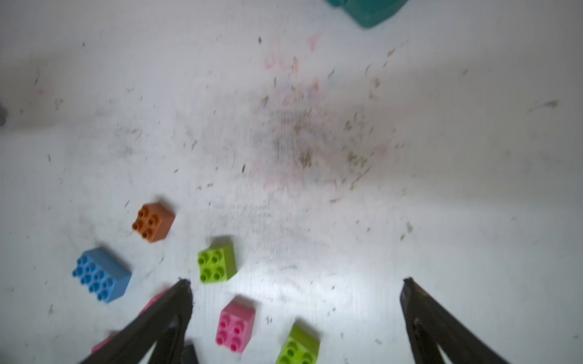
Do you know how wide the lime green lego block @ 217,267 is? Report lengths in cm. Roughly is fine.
4
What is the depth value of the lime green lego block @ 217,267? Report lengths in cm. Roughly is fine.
22
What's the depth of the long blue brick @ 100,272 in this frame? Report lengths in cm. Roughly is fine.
25
